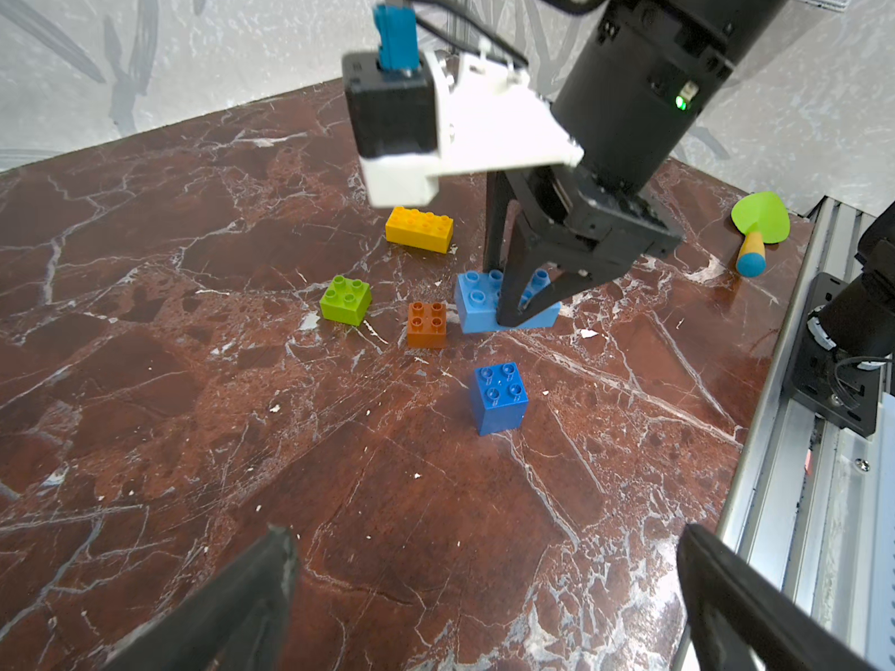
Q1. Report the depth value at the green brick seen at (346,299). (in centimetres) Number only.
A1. 31.5

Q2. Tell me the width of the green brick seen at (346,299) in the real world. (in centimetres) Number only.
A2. 3.6

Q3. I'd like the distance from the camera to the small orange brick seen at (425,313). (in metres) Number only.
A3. 0.324

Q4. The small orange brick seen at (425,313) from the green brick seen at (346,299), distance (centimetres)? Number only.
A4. 6.6

